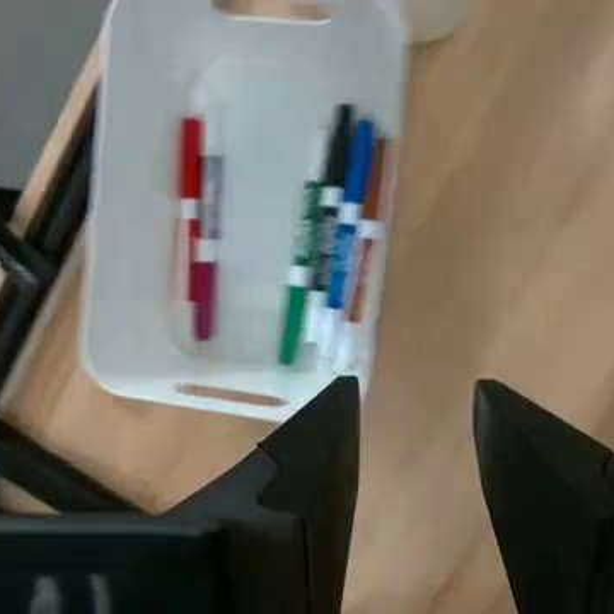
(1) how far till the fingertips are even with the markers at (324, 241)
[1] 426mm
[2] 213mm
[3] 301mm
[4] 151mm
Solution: [2] 213mm
